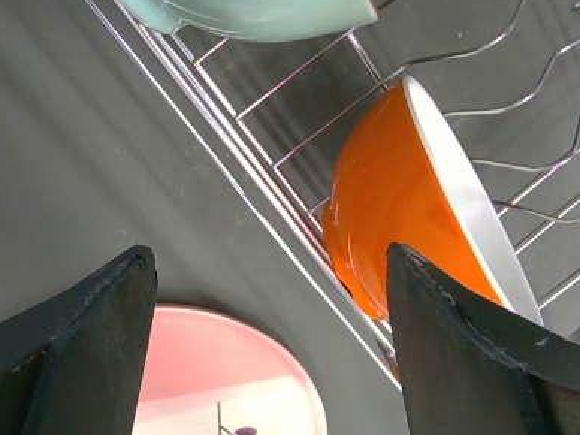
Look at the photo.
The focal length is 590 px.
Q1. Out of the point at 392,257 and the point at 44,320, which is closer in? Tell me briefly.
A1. The point at 44,320 is closer.

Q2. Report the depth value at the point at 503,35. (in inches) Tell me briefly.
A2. About 11.9 inches from the camera.

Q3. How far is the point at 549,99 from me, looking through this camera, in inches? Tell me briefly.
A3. It's 12.8 inches away.

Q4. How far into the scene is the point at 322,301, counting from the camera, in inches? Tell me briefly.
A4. About 12.8 inches from the camera.

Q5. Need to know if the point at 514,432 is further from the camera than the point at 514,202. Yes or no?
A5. no

